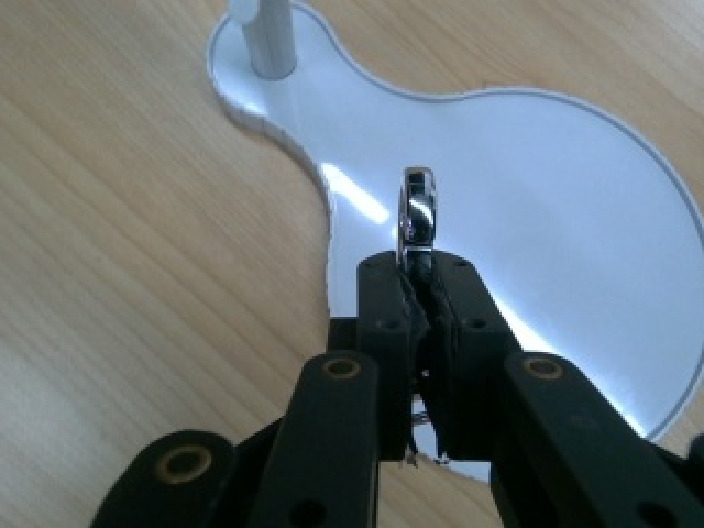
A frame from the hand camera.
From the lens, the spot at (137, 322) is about 205 mm away.
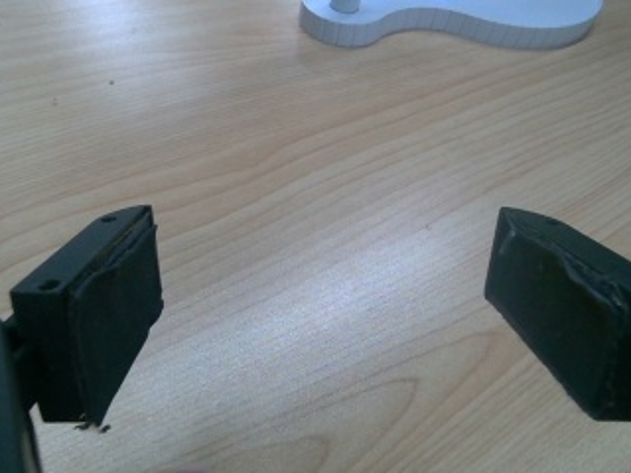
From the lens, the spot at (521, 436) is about 152 mm away.
